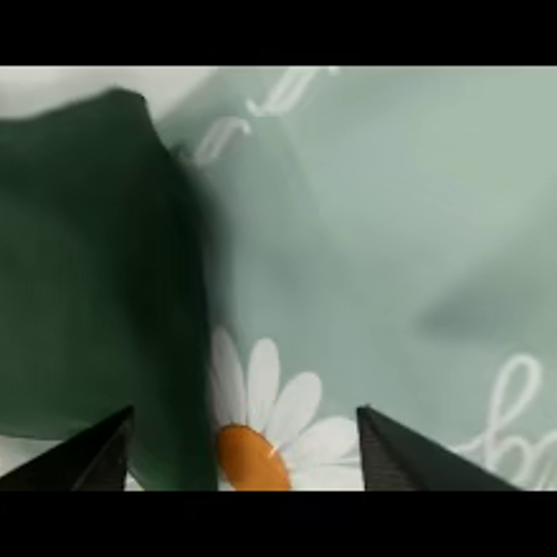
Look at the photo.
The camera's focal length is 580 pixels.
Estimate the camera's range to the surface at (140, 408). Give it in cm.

The camera is 24.7 cm from the surface at (140, 408).

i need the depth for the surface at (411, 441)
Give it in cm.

About 16.4 cm from the camera.

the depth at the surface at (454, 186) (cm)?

Roughly 15.7 cm.

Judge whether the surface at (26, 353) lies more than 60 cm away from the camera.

No

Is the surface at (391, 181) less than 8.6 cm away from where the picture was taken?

No

